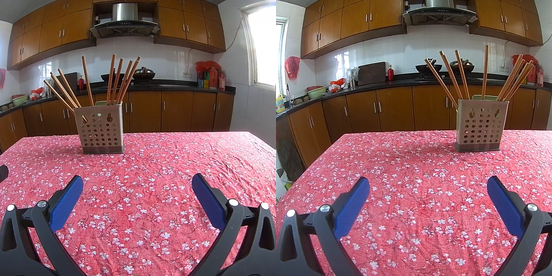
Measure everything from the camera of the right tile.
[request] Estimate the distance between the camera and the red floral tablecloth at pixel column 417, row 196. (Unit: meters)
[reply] 0.25
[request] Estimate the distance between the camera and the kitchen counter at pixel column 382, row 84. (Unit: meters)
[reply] 1.47
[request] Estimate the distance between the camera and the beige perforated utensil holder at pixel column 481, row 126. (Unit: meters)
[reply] 0.33
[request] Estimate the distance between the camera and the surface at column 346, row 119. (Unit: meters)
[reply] 1.57
